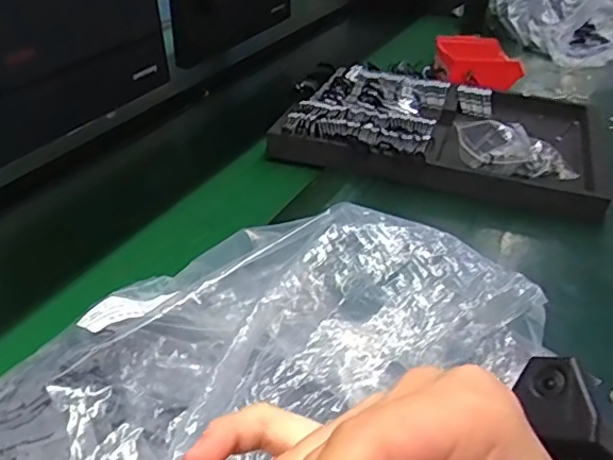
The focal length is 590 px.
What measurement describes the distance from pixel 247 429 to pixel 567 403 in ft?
0.337

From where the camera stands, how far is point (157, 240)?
0.658 meters

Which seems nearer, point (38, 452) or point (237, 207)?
point (38, 452)

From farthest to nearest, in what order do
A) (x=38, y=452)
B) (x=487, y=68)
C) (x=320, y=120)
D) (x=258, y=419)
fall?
(x=487, y=68) > (x=320, y=120) > (x=38, y=452) > (x=258, y=419)

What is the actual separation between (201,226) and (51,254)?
0.315 m

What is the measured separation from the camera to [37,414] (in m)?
0.384

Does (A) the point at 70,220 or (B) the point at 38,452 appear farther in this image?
(A) the point at 70,220

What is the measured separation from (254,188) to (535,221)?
34.3 centimetres

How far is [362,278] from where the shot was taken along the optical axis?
325 mm

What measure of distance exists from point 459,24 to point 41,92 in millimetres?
1012

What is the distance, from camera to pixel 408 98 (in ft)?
2.899

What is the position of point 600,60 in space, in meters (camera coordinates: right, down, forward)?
(0.606, -0.350, 1.240)

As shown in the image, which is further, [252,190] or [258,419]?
[252,190]

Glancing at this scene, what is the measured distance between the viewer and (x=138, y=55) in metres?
0.858

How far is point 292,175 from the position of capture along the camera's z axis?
770 mm

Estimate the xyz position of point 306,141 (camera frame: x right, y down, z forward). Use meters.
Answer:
(0.000, -0.116, 0.777)

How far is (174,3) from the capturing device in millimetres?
913

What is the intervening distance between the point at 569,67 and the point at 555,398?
115.3cm

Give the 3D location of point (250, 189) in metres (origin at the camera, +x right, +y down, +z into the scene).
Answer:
(-0.070, -0.050, 0.734)

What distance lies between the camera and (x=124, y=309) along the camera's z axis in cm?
41.7

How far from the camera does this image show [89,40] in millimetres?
758

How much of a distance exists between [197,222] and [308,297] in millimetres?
382

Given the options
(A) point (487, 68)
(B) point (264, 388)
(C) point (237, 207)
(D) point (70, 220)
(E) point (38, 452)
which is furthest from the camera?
(A) point (487, 68)
